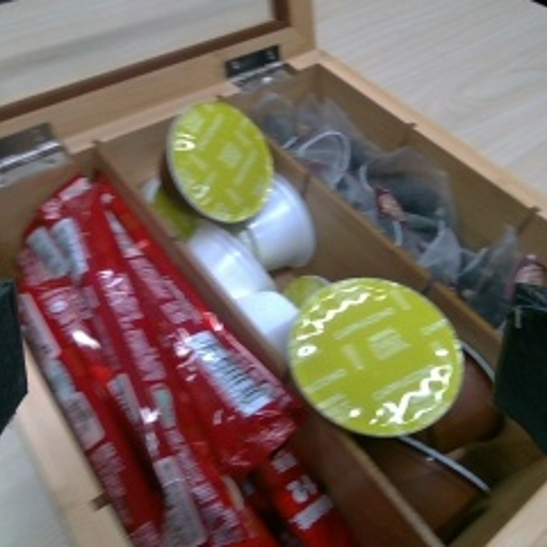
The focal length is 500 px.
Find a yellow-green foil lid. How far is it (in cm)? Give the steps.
Position in the image: (372, 343)
Endpoints: (290, 357), (461, 357)
Size in the image = 461 − 290 = 171 px
Actual size ≈ 5.3 cm
Depth = focal length × actual size ÷ size in the image = 500 × 5.3 ÷ 171 = 15.5 cm
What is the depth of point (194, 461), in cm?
13.4
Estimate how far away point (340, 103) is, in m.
0.276
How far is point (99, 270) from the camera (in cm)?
17.4
